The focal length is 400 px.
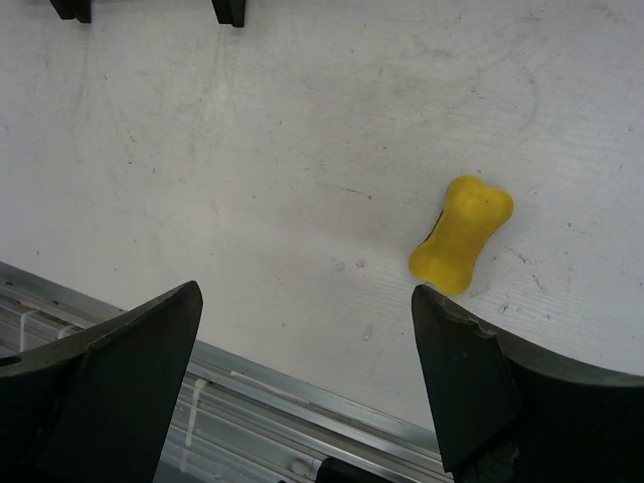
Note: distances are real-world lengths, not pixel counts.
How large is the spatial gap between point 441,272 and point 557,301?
0.08m

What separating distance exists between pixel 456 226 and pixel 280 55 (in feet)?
0.57

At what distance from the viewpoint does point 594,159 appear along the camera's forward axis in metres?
0.23

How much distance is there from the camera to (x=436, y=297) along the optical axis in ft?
0.42

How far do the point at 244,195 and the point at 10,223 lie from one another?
0.27 meters

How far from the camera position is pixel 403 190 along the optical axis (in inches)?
10.60

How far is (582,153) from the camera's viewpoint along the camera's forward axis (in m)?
0.23

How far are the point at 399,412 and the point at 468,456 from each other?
0.713 feet

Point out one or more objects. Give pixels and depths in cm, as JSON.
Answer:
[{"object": "eraser", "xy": [461, 234], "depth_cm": 24.4}]

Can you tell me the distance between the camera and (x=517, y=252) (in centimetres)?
25.2

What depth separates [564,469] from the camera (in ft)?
0.20

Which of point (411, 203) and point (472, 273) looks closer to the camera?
point (472, 273)

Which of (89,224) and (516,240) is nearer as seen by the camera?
(516,240)

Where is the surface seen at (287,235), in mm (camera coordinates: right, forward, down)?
(-27, 303, -9)

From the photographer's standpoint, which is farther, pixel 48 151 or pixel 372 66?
pixel 48 151

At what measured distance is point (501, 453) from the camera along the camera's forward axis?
0.08m

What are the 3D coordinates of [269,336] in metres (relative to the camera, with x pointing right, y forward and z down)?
(-0.043, 0.322, 0.073)

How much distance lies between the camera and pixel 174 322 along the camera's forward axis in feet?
0.41
